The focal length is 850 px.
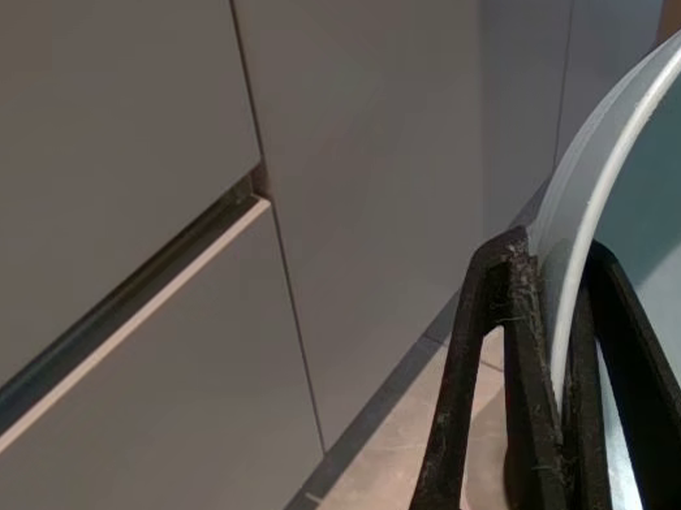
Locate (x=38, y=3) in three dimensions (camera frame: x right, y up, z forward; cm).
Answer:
(-12.3, 10.4, 38.0)

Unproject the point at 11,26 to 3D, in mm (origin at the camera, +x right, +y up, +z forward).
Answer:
(-132, 92, 374)

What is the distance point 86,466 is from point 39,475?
3.3 cm

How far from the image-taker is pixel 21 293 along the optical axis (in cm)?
42.8

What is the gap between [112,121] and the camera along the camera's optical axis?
436 millimetres

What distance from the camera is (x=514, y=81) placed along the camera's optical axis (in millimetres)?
837

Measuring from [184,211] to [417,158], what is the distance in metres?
0.272

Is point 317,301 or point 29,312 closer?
point 29,312

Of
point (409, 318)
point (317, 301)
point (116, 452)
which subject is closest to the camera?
point (116, 452)

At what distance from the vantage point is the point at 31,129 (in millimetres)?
400

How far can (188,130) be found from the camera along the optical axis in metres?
0.480

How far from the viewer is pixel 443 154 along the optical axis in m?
0.764

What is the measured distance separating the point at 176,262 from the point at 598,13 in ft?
2.174

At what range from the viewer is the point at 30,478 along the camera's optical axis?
473 millimetres

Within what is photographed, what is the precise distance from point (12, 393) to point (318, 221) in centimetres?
25.3

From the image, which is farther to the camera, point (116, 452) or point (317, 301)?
point (317, 301)

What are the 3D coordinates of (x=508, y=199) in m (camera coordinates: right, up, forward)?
(0.193, 0.062, 0.956)

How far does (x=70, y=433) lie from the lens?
48.7 centimetres

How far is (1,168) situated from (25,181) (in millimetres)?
14

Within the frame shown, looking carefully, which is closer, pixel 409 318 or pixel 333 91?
pixel 333 91

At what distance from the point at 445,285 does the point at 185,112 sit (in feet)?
1.554

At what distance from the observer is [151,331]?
1.682 feet

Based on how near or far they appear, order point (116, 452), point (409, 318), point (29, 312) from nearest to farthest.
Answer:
point (29, 312), point (116, 452), point (409, 318)
